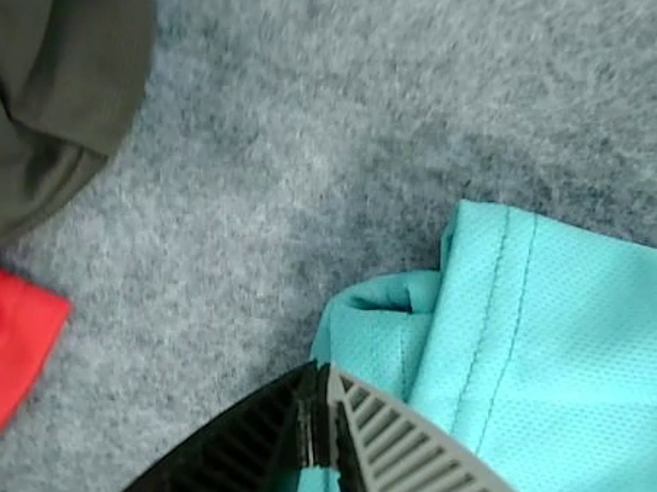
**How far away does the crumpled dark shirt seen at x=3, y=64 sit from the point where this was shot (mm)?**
The depth is 146 mm.

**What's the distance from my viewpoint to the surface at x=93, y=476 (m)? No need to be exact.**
Looks like 0.19 m.

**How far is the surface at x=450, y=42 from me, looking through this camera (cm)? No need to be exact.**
Somewhere near 15 cm.

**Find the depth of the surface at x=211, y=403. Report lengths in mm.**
Maybe 181 mm.

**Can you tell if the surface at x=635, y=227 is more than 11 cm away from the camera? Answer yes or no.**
yes

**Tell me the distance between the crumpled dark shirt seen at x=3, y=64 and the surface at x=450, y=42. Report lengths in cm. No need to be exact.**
I get 10 cm.

